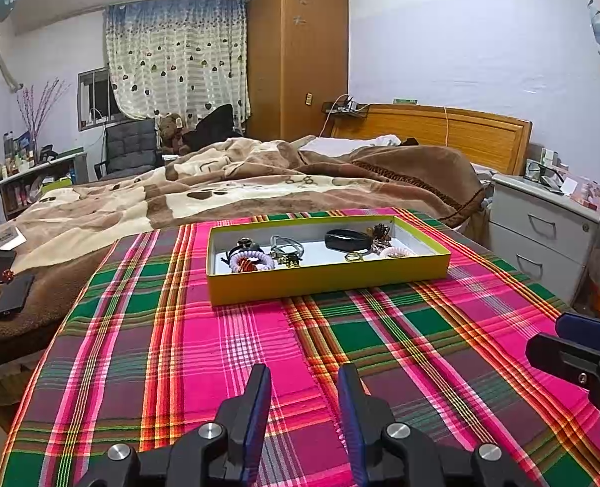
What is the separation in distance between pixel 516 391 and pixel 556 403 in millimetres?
41

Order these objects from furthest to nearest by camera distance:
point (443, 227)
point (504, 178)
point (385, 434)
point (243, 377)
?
point (504, 178) > point (443, 227) > point (243, 377) > point (385, 434)

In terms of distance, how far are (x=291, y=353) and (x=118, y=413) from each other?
0.14m

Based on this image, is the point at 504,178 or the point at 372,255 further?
the point at 504,178

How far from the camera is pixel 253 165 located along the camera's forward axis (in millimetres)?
1248

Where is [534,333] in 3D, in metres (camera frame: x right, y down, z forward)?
(0.247, 0.084, 0.242)

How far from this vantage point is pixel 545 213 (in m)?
0.73

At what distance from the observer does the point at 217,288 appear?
28.6 cm

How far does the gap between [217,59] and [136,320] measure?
2.83 m

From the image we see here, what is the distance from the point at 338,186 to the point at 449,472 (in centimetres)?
108.6

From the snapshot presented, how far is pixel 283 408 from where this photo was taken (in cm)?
18.0

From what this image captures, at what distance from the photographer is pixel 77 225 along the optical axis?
69.9cm

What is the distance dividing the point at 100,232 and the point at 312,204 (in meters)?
0.58

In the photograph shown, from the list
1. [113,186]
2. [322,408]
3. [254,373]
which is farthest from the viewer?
[113,186]

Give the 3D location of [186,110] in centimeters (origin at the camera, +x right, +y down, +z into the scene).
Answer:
(-100.0, -121.9, 243.7)

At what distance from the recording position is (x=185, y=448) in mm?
62

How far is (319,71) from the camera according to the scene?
6.734ft

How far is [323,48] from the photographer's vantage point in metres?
1.99

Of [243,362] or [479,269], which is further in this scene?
[479,269]

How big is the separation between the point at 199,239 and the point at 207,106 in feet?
8.26

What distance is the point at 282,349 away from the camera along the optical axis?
235 mm

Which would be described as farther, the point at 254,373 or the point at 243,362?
the point at 243,362

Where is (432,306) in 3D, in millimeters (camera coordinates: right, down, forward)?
(138, 62, 294)
